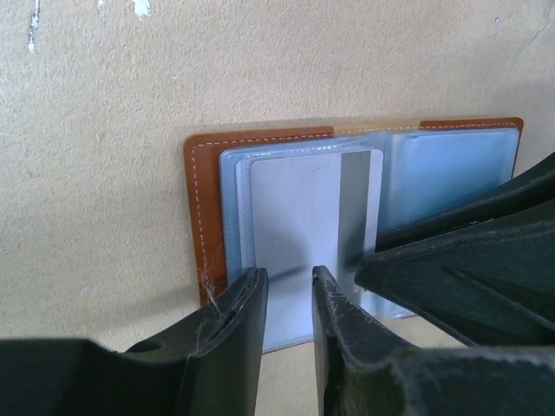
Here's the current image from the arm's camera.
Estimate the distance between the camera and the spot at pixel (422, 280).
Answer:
13.8 centimetres
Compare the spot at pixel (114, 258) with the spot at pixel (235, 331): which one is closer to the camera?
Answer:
The spot at pixel (235, 331)
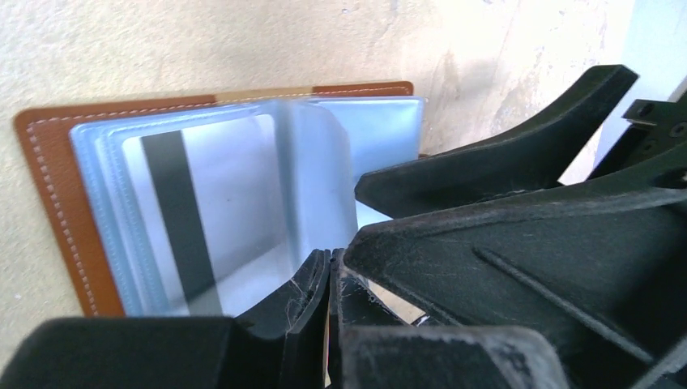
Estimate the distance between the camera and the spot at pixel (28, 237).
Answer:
10.8 centimetres
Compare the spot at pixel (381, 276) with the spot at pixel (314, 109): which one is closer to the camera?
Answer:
The spot at pixel (381, 276)
